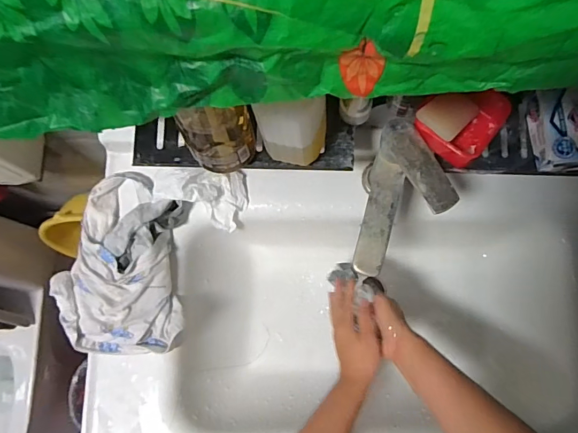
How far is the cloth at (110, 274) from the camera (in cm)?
54.5
